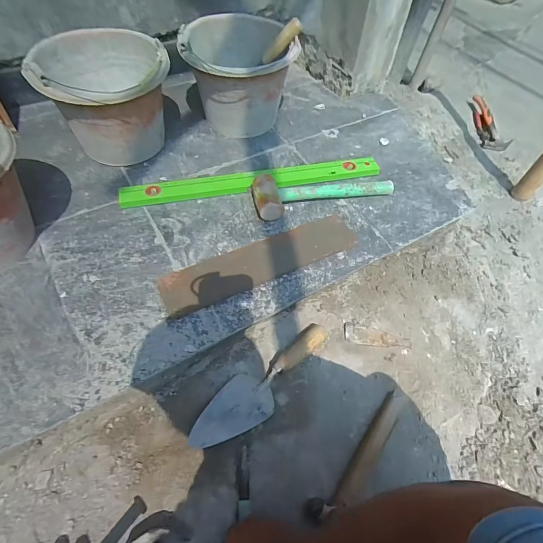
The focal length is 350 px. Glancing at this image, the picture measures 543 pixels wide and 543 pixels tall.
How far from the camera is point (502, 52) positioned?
1974 millimetres

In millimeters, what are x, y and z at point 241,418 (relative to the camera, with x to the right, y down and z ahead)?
(-51, 248, 583)

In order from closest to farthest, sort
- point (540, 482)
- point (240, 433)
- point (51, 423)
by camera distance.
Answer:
point (51, 423), point (240, 433), point (540, 482)

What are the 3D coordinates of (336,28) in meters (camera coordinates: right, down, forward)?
(0.184, -0.690, 0.981)

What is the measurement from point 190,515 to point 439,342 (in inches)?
22.16

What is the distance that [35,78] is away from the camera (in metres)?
0.646

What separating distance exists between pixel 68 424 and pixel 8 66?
0.899 meters

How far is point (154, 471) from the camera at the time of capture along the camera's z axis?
1.790 feet

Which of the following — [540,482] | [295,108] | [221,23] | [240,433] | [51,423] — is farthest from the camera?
[295,108]

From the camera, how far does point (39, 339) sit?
0.557 meters

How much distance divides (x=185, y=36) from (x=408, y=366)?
855 millimetres

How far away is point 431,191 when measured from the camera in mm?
826

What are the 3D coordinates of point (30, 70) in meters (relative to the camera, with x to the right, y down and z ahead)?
(-0.452, -0.376, 0.648)

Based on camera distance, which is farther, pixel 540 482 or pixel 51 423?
pixel 540 482

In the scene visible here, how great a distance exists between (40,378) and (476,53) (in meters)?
2.504

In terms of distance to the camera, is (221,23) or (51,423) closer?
(51,423)

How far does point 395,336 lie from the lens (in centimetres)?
71.9

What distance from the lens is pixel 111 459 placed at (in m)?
0.556

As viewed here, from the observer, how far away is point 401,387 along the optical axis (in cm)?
66.3

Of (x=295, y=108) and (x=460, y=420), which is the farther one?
(x=295, y=108)

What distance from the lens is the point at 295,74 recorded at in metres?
1.102

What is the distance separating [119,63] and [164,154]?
0.248m

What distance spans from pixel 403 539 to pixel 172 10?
123.6cm
